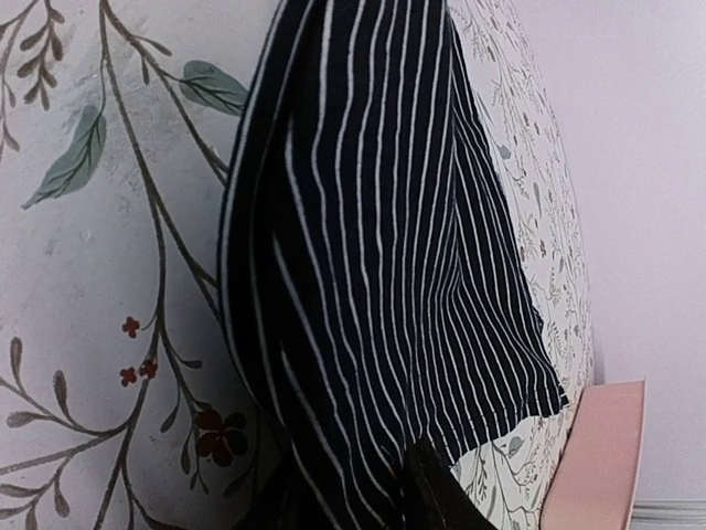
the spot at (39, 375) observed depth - 2 in
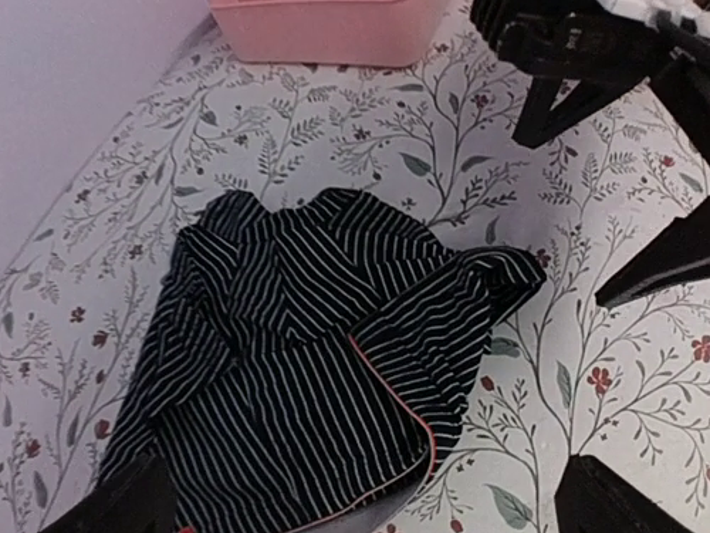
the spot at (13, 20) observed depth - 13 in
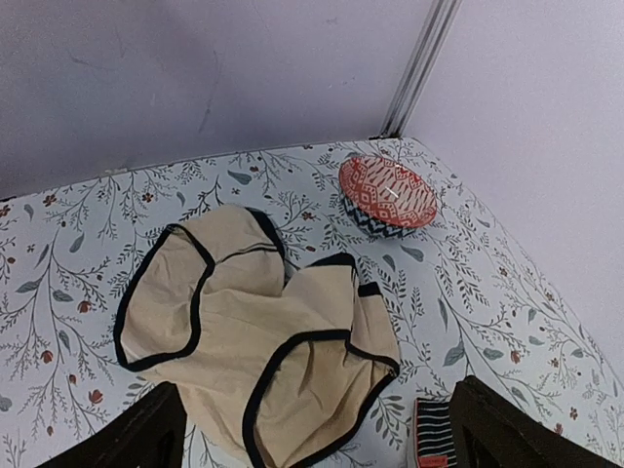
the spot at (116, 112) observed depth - 14 in
